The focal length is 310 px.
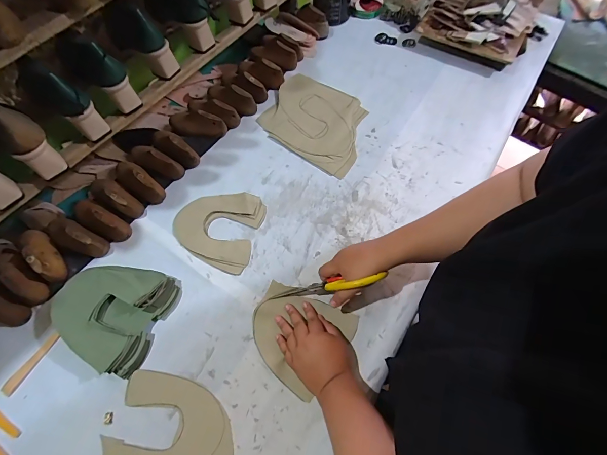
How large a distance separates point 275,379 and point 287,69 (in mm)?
732

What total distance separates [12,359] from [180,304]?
292mm

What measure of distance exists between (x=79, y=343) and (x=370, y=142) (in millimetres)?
685

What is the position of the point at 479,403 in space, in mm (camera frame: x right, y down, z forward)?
(119, 119, 208)

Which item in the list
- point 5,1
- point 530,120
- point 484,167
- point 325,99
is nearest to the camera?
point 5,1

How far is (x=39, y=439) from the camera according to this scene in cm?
48.3

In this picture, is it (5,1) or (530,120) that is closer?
(5,1)

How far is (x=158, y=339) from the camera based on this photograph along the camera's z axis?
53.9 centimetres

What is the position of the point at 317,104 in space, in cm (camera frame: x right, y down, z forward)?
(3.6, -30.5, 76.4)

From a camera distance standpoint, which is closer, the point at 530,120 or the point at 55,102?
the point at 55,102

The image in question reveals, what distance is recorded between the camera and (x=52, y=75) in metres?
0.502

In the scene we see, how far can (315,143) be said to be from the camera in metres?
0.713

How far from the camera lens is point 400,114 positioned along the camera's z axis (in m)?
0.746

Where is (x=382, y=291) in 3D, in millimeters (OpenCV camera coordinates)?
(148, 119, 577)

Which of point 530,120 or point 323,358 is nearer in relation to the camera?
point 323,358

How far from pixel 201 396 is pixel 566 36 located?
5.073 feet

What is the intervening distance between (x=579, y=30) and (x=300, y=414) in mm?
1527

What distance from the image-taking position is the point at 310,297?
1.863 ft

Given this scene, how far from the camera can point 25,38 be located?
0.434 m

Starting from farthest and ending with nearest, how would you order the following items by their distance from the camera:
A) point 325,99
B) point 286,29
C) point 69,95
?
point 286,29, point 325,99, point 69,95

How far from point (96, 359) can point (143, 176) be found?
0.344 metres

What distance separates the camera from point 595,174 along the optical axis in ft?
0.849

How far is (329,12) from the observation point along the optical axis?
870mm
